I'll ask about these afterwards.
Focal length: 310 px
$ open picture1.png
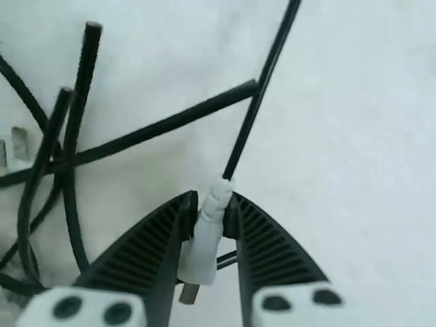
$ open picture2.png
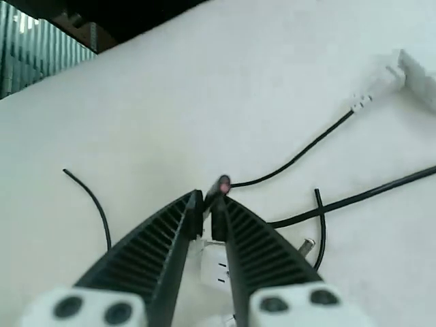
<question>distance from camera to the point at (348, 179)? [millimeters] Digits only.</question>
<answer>231</answer>
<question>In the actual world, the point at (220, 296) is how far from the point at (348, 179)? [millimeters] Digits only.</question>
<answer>136</answer>
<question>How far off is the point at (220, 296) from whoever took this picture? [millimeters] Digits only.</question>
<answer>249</answer>
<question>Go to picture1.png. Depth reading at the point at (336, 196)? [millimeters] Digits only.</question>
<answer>145</answer>
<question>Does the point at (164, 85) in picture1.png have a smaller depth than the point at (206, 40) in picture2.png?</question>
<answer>yes</answer>
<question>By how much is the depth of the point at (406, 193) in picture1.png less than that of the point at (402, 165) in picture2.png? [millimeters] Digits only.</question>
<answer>77</answer>
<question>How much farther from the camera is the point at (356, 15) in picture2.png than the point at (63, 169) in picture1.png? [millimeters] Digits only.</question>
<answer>121</answer>
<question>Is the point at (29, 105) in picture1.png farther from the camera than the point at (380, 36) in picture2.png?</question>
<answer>no</answer>
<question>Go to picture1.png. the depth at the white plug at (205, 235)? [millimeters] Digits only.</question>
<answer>127</answer>
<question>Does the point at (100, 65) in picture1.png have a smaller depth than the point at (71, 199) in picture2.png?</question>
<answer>yes</answer>
